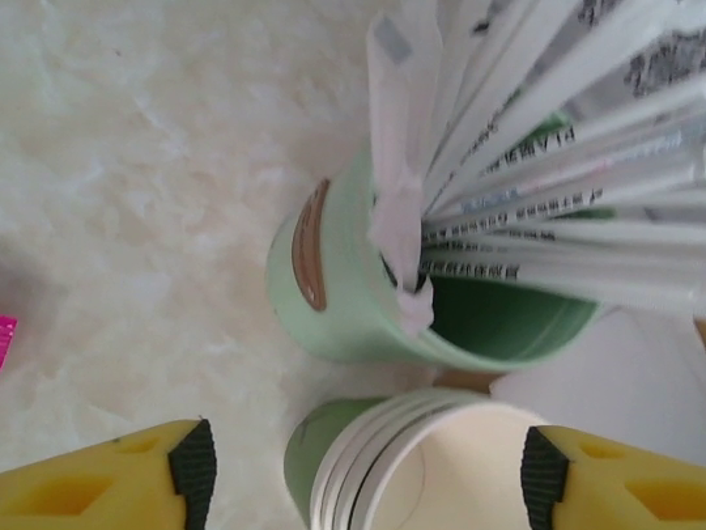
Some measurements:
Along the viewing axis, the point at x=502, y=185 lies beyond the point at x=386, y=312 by 3.8 cm.
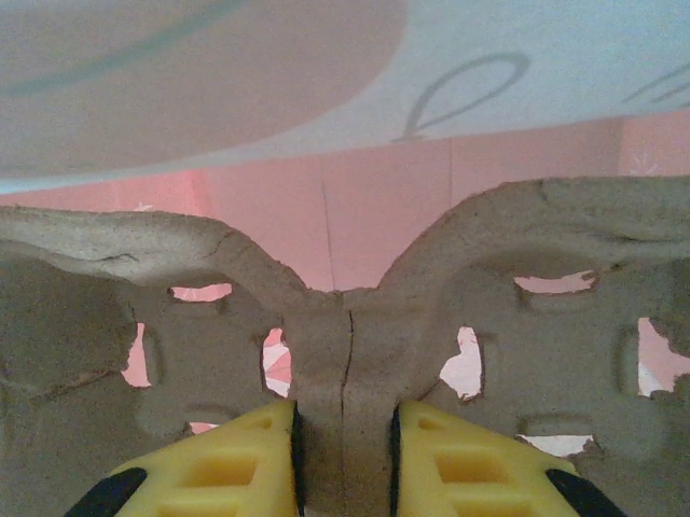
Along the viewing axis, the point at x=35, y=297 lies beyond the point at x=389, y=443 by 2.8 cm.
